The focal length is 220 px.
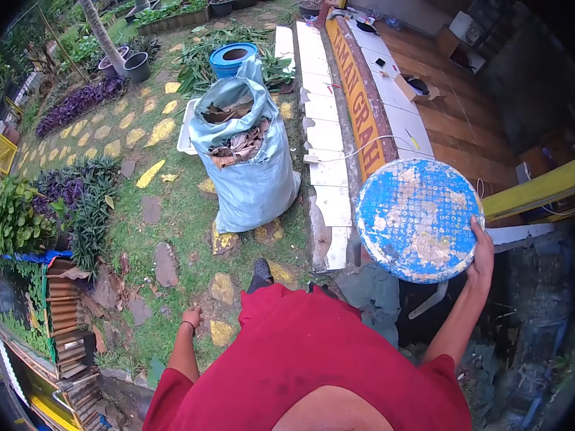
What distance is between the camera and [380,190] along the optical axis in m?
0.485

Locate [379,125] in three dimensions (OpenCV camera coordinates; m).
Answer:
(0.630, -0.626, 1.341)

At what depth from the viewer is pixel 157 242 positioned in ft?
5.147

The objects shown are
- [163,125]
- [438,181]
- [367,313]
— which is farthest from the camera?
[163,125]

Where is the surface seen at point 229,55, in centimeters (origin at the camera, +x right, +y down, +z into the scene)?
(-38.5, -107.7, 115.4)

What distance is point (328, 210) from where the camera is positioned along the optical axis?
1.586 metres

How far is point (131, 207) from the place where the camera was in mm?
1614

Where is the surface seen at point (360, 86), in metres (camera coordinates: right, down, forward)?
(0.594, -1.058, 1.508)

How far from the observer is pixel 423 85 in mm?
1526

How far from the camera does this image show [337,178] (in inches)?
64.41

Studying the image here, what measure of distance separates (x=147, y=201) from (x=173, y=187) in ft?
0.905

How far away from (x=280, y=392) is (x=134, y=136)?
8.333 ft

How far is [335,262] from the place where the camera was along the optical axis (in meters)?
1.506

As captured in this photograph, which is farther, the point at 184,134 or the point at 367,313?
the point at 184,134

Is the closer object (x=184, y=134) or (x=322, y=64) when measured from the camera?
(x=184, y=134)

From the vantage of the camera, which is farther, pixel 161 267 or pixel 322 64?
pixel 322 64

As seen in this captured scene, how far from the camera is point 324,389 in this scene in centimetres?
17.6

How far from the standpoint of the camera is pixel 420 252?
384 millimetres

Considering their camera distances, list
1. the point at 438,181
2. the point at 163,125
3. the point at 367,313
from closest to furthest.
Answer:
1. the point at 438,181
2. the point at 367,313
3. the point at 163,125

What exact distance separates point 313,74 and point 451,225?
213.6 centimetres

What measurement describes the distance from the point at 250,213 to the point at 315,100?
1.248m

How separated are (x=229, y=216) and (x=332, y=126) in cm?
115.3

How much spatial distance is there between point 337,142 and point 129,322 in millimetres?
2419
